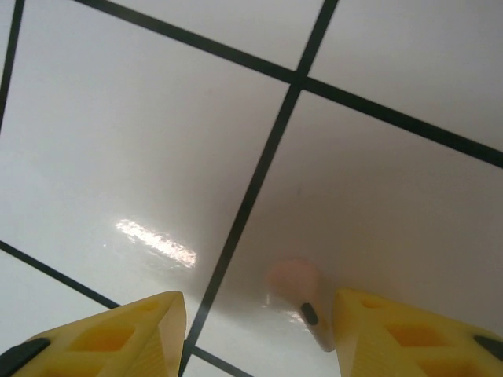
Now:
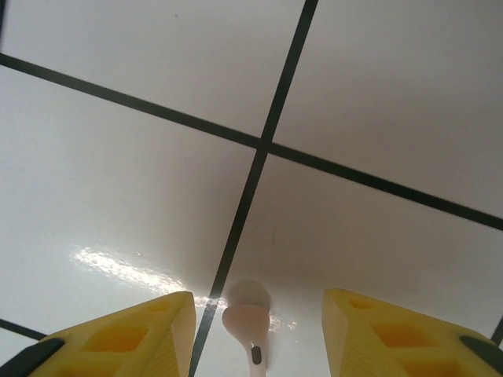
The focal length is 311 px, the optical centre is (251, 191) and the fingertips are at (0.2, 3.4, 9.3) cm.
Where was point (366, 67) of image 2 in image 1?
out of view
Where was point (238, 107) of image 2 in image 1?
[273, 34]
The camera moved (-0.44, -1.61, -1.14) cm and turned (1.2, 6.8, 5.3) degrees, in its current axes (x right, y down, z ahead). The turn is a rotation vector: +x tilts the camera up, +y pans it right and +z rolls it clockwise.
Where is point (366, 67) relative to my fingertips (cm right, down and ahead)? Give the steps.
Match in image 1: out of view, so can't triangulate
Estimated depth ≈ 9.8 cm
Right of the camera = (x − centre x) × depth / focal length = (366 − 251) × 9.8 / 311 = 3.6 cm
Down from the camera = (y − centre y) × depth / focal length = (67 − 191) × 9.8 / 311 = -3.9 cm
From the fingertips = (right, down, depth) − fingertips = (3.6, -3.9, 9.8) − (0.2, 3.4, 9.3) = (3.4, -7.3, 0.5) cm
Would closing now pinch that exact spot? no
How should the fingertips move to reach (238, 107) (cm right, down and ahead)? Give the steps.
Match in image 1: (273, 34)
Lens distortion: small
Without the rotation = (273, 34) rotated by (-1.2, -6.8, -5.3) degrees = (222, 42)
Disparity in y = 42 − 107 = -65 px
Pixels from centre = 42 − 191 = -149 px
Depth = (focal length × move down − pixels from centre × move ahead) / disparity = (311 × (-1.61) − (-149) × (-1.14)) / (-65) = (-500.71 − 169.86) / (-65) = -670.57 / (-65) = 10.3 cm
Right of the camera = (x − centre x) × depth / focal length = (238 − 251) × 10.3 / 311 = -0.4 cm
Down from the camera = (y − centre y) × depth / focal length = (107 − 191) × 10.3 / 311 = -2.8 cm
From the fingertips = (right, down, depth) − fingertips = (-0.4, -2.8, 10.3) − (0.2, 3.4, 9.3) = (-0.6, -6.2, 1.0) cm
Would closing now pinch that exact spot? no
